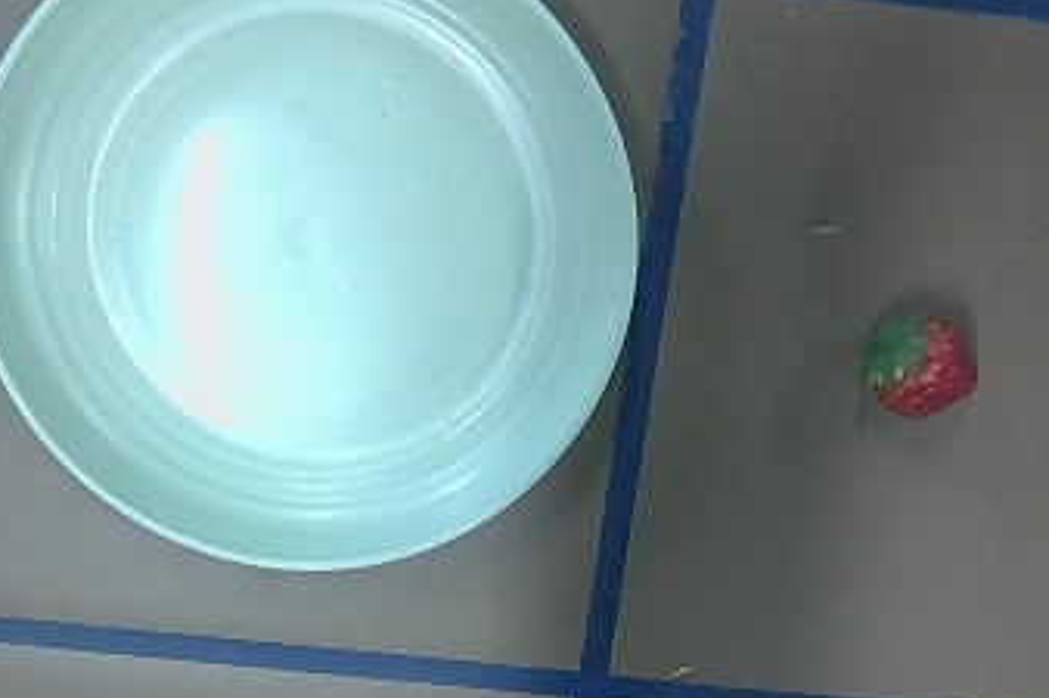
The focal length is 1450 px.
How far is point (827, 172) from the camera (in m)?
0.44
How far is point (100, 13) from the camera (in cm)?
40.9
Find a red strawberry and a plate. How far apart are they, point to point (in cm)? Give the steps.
Red strawberry: pixel (920, 352), depth ≈ 43.7 cm
Plate: pixel (305, 224), depth ≈ 44.1 cm
Offset in the image plane ≈ 18.9 cm
Depth offset = 44.1 − 43.7 = 0.4 cm
Distance = √(offset in the image plane² + depth offset²) = √(18.9² + 0.4²) = 18.9 cm
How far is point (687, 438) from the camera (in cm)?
47.1
